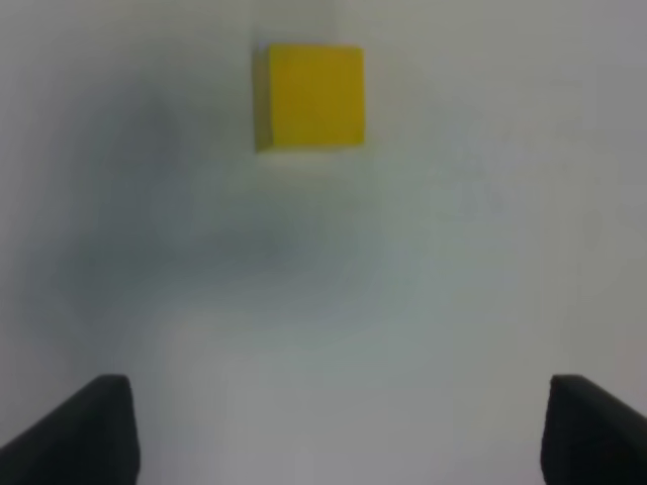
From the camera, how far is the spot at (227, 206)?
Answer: 27.8 centimetres
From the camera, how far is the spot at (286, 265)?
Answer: 28.7 centimetres
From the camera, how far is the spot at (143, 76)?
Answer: 26.5 centimetres
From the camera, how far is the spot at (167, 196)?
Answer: 26.9 centimetres
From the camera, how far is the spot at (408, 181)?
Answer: 30.5 centimetres
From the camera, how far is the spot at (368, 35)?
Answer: 29.5 centimetres
